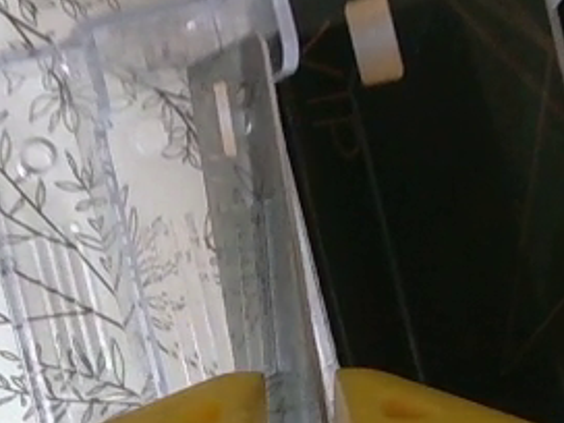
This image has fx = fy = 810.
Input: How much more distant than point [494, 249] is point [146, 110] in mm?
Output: 78 millimetres
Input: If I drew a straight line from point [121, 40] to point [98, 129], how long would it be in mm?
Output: 19 millimetres
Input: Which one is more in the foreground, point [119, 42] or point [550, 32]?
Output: point [550, 32]
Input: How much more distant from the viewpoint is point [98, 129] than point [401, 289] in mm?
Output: 65 millimetres
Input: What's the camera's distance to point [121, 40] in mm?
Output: 165 millimetres
